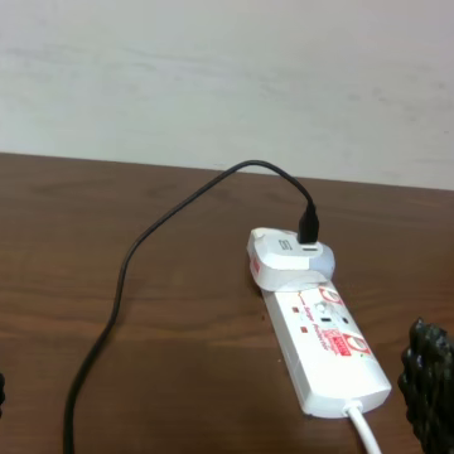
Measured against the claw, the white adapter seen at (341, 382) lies right.
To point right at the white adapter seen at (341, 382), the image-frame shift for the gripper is down.
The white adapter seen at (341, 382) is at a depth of 10.8 inches.
